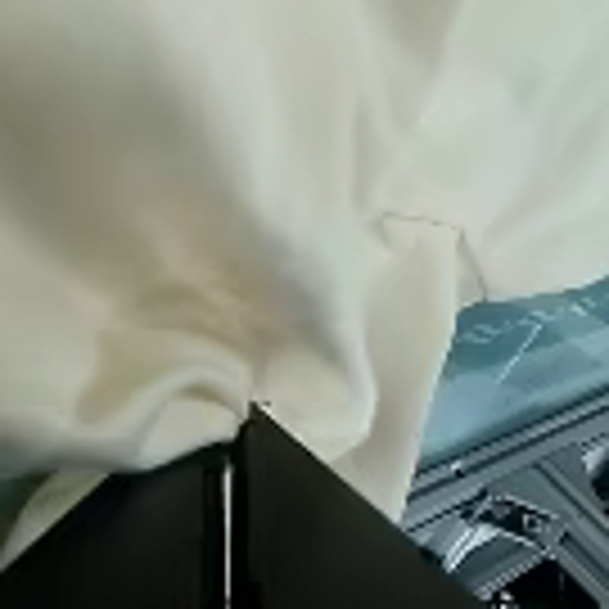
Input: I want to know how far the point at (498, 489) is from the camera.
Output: About 0.437 metres from the camera.
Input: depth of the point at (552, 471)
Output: It's about 0.458 metres away.
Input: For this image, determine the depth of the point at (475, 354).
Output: About 0.344 metres.
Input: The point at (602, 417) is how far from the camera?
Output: Looks like 0.491 metres.
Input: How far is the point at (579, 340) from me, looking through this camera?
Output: Approximately 0.410 metres.
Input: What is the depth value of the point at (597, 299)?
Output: The camera is 0.388 metres from the point at (597, 299).
